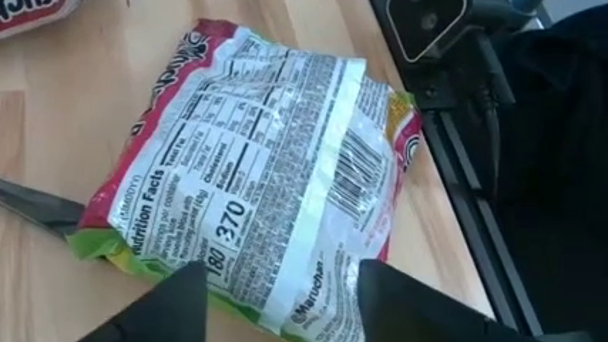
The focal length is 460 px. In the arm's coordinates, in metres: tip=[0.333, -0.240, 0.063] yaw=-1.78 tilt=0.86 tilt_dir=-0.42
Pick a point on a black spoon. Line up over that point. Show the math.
Black spoon: pixel (47, 208)
Where the gripper would land: (256, 311)
Offset right in the picture ≈ -0.071 m
Offset up in the picture ≈ 0.042 m
Picture right, in the arm's axes = (cos(yaw), sin(yaw)) = (cos(-1.78), sin(-1.78)) = (-0.208, -0.978)
Picture up, in the arm's axes = (-sin(yaw), cos(yaw)) = (0.978, -0.208)
Move = offset right × picture right + offset up × picture up = -0.071 × (-0.208, -0.978) + 0.042 × (0.978, -0.208) = (0.056, 0.061) m
Target = tip + move = (0.333, -0.240) + (0.056, 0.061) = (0.389, -0.179) m
Distance to move = √(0.056² + 0.061²) = 0.083 m
Lined up to begin with (within 0.02 m)? 0.083 ≥ 0.02, so no
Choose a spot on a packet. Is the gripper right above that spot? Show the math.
Packet: pixel (252, 184)
Where the gripper would land: (256, 311)
Offset right in the picture ≈ -0.003 m
Offset up in the picture ≈ 0.038 m
Picture right, in the arm's axes = (cos(yaw), sin(yaw)) = (cos(-1.78), sin(-1.78)) = (-0.208, -0.978)
Picture up, in the arm's axes = (-sin(yaw), cos(yaw)) = (0.978, -0.208)
Move = offset right × picture right + offset up × picture up = -0.003 × (-0.208, -0.978) + 0.038 × (0.978, -0.208) = (0.038, -0.005) m
Target = tip + move = (0.333, -0.240) + (0.038, -0.005) = (0.371, -0.245) m
Distance to move = √(0.038² + (-0.005)²) = 0.038 m
Lined up (within 0.02 m)? 0.038 ≥ 0.02, so no
